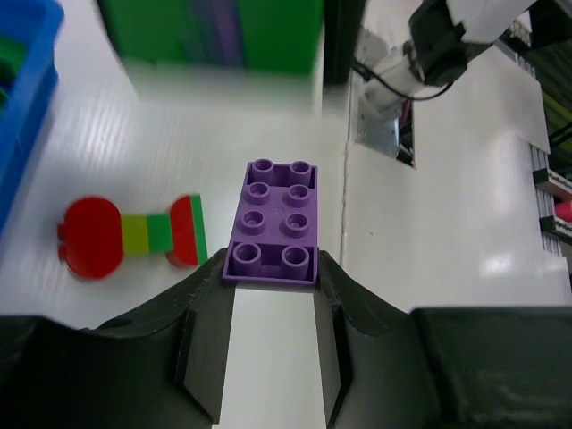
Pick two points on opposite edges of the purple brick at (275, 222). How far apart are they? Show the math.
Real size ≈ 3.2 cm
Edges: (234, 221), (317, 224)
Apparent size = sqrt((317 - 234)^2 + (224 - 221)^2) = 83 px
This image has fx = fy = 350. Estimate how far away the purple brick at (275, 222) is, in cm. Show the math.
Distance = focal length * real size / apparent size = 350 * 3.2 / 83 = 13.5 cm
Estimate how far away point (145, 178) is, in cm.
32.0
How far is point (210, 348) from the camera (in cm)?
9.9
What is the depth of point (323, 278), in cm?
11.1
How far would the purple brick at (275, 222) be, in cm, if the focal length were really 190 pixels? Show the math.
Distance = focal length * real size / apparent size = 190 * 3.2 / 83 = 7.3 cm
